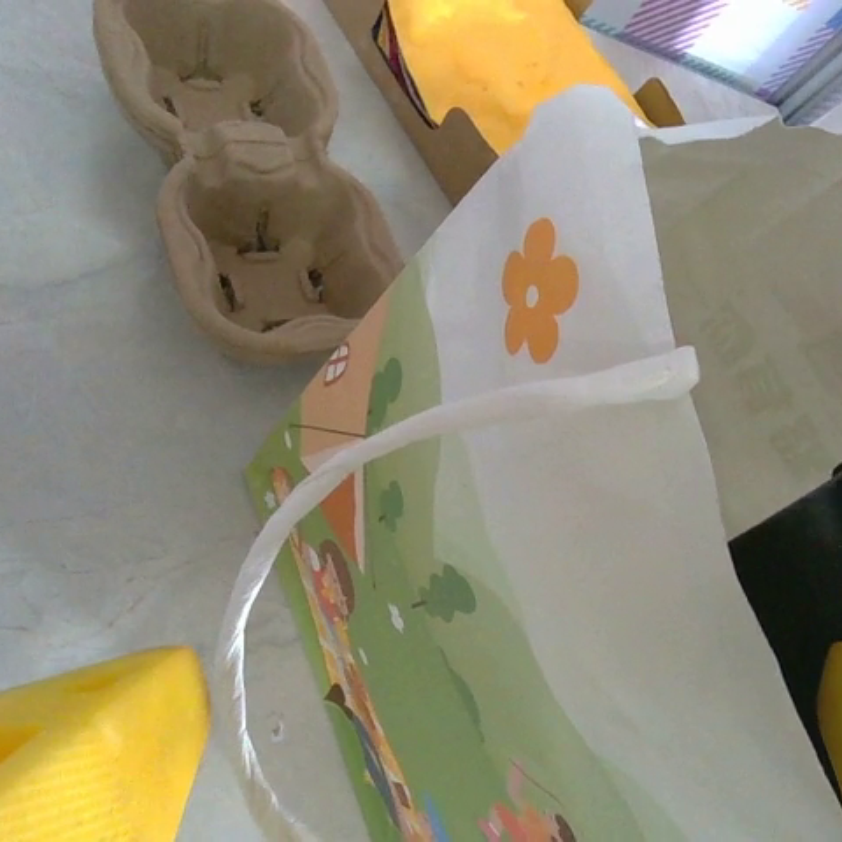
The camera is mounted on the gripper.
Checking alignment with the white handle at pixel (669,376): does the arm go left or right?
right

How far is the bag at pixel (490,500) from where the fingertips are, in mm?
43 mm

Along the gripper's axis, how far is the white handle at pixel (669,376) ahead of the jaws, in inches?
0.9 in

